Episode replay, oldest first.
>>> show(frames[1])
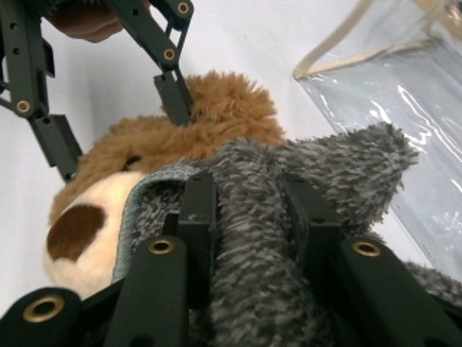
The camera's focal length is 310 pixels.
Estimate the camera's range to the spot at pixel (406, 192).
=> roughly 25.9 cm
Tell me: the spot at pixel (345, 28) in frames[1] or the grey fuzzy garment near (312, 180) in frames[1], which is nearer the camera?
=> the grey fuzzy garment near (312, 180) in frames[1]
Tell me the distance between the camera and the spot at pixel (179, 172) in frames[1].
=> roughly 10.1 cm
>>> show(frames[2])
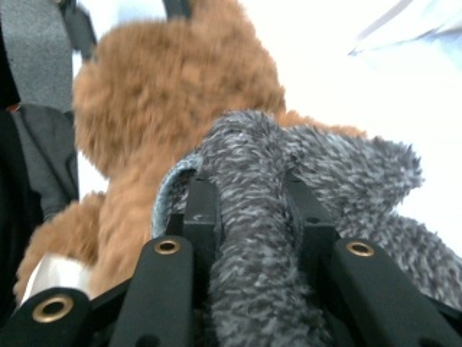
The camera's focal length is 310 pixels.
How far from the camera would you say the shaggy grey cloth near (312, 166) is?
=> roughly 12.5 cm
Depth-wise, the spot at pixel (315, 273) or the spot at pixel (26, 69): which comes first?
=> the spot at pixel (315, 273)
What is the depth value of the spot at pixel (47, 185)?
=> roughly 33.1 cm
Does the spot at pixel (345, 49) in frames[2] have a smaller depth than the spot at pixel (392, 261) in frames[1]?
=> nope
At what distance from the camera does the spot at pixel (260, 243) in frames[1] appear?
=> roughly 7.4 cm
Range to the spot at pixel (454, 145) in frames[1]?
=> roughly 29.4 cm
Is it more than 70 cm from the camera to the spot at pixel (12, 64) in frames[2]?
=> yep
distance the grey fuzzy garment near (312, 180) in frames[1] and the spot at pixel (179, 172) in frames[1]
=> roughly 4.2 cm
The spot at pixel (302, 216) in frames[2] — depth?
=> roughly 7.9 cm
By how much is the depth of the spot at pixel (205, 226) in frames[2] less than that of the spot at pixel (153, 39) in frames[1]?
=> 6.9 cm
